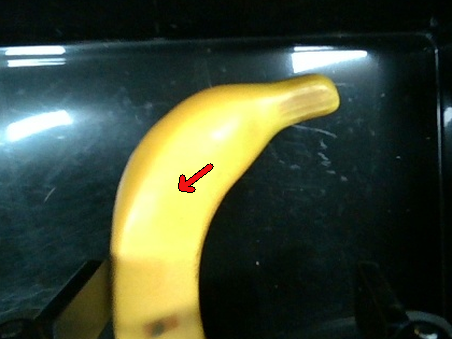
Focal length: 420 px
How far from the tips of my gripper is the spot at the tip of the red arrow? about 1.9in
